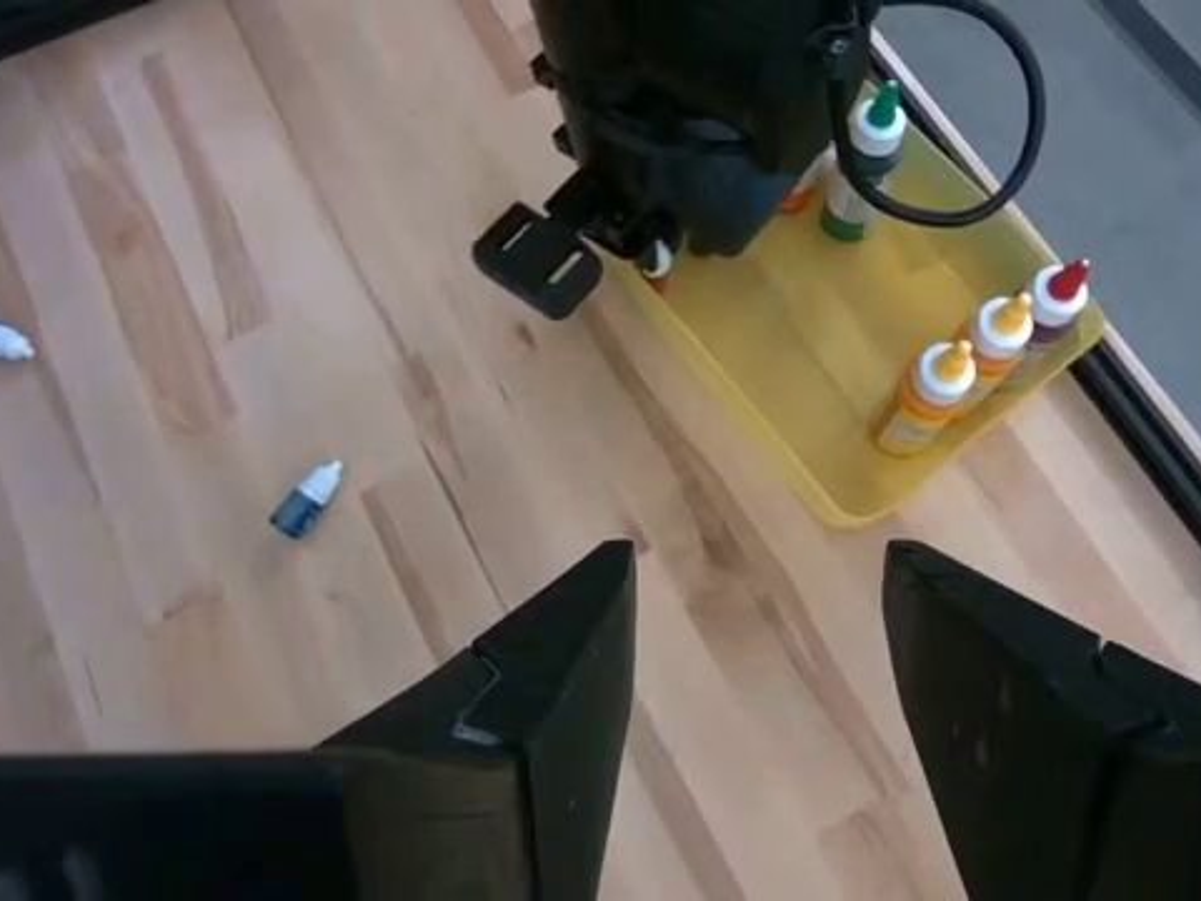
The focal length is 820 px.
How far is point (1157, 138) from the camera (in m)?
1.584
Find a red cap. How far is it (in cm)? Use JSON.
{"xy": [1067, 284], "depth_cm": 39.8}
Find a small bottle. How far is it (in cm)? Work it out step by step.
Location: (939, 379)
Endpoints: (901, 382), (955, 414)
Span in pixels = √((955 - 901)² + (414 - 382)²) = 63 px
Actual span ≈ 3.1 cm
Depth = focal length × actual span / span in pixels = 820 × 3.1 / 63 = 40.3 cm
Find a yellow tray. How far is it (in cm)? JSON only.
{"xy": [799, 321], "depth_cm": 50.3}
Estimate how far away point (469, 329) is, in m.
0.500
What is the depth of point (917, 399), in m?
0.407
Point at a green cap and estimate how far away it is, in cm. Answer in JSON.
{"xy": [884, 108], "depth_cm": 42.6}
